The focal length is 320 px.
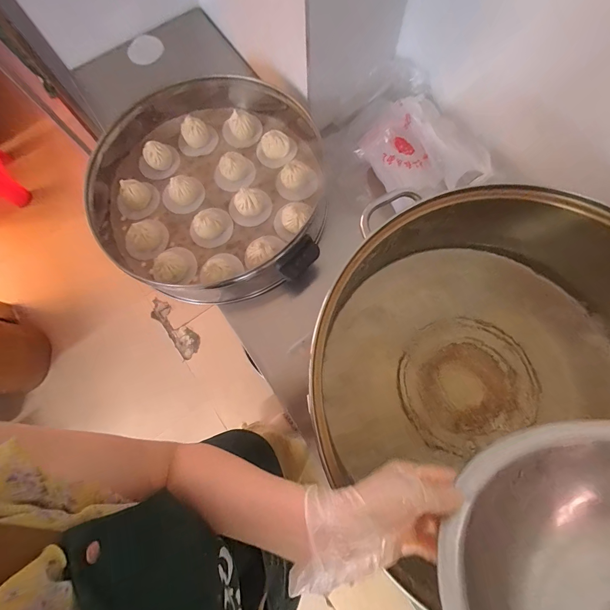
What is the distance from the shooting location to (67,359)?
1.424 m

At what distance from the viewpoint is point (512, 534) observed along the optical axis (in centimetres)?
29.3

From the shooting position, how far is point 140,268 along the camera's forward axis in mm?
729

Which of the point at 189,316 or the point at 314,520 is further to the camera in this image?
the point at 189,316

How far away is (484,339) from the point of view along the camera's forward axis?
529mm

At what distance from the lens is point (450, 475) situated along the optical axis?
299 mm

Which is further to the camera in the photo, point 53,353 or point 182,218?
point 53,353

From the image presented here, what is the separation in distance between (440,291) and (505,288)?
0.346 feet

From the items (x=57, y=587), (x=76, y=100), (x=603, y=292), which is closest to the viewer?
(x=57, y=587)

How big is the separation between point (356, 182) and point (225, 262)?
0.341 m

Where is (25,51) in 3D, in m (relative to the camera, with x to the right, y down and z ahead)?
(-0.719, -0.652, 0.811)

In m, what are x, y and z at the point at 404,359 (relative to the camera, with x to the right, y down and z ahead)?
(0.171, 0.094, 0.542)

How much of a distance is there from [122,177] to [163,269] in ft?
0.898

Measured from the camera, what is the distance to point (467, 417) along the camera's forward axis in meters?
0.507

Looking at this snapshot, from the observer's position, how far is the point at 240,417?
1.360 m

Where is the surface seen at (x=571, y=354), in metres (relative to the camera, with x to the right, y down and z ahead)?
(0.443, 0.083, 0.524)

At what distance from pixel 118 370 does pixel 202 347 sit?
39.0 centimetres

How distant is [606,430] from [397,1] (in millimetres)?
790

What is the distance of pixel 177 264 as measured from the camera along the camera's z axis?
670 millimetres

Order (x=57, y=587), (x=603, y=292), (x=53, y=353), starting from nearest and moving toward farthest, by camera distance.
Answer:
(x=57, y=587), (x=603, y=292), (x=53, y=353)

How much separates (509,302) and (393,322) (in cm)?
19.4

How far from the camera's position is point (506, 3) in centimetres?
59.7

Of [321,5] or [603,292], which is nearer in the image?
[603,292]
